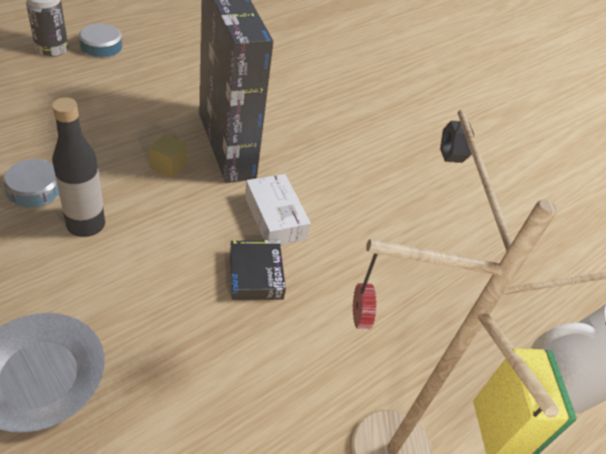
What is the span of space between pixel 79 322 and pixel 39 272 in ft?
0.408

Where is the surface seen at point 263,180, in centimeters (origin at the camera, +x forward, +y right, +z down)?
(101.9, -6.6, -7.8)

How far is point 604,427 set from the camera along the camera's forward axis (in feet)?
2.779

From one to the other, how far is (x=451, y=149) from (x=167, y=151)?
1.809 feet

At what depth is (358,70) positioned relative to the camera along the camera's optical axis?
1.358 m

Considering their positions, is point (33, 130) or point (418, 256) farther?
point (33, 130)

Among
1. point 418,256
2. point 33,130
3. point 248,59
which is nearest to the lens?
point 418,256

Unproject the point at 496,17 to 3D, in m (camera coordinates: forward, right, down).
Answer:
(1.622, 0.513, -0.556)

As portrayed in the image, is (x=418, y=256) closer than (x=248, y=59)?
Yes

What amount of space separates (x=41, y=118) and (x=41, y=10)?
0.222 m

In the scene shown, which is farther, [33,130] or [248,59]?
[33,130]

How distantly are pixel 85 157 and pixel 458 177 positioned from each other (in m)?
0.679

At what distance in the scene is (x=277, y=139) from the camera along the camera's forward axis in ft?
3.804

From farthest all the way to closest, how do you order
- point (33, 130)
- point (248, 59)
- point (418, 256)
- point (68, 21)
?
1. point (68, 21)
2. point (33, 130)
3. point (248, 59)
4. point (418, 256)

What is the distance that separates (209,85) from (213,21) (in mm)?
126

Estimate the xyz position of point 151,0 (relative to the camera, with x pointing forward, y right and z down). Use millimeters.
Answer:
(1435, -361, -539)

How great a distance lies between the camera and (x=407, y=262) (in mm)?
997

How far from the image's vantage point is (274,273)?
907 millimetres

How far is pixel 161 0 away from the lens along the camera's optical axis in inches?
56.76

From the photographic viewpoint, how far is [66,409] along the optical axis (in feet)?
2.418

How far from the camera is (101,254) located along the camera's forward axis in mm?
919

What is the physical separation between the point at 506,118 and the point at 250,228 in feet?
2.152

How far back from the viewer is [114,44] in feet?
4.081
